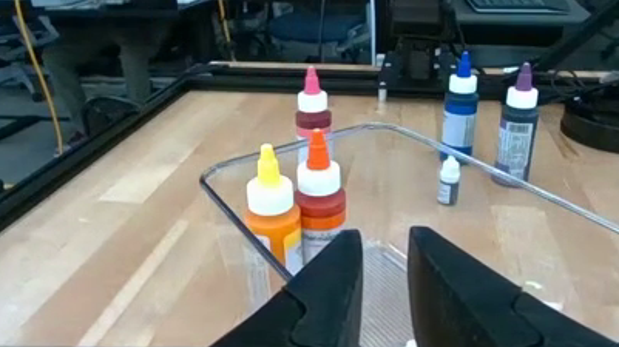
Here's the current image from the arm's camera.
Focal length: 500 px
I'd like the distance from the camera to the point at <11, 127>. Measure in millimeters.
2713 millimeters or so.
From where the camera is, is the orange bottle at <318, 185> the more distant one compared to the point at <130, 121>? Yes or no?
No.
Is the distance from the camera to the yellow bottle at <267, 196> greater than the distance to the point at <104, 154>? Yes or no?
No.
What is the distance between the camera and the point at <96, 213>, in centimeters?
46.9 centimeters or so.
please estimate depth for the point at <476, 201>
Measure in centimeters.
Its depth is about 46.5 centimeters.
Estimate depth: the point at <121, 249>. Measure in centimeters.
It's about 41.9 centimeters away.
